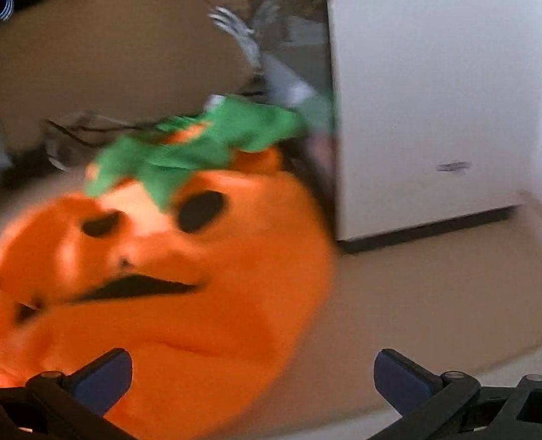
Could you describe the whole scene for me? A soft-looking orange item with black eyes, a dark mouth and green material on top lies on the left of a tan surface. A white boxy object stands to the right, and some blurry clutter is behind them. Two bluish gripper fingers reach in from the bottom corners.
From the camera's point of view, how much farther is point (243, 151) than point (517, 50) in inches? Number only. 6.4
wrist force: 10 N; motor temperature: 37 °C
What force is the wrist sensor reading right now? The wrist force reading is 10 N.
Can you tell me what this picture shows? It shows a bright orange, pumpkin-like item with a dark face and green top, next to a white boxy object, with two gripper fingers at the bottom.
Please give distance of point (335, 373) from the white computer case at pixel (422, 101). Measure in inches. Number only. 7.9
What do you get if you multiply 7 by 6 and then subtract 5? You get 37.
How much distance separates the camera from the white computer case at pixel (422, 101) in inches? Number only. 9.8
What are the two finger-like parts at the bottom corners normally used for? Gripping and holding things
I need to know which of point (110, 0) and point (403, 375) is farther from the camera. point (110, 0)
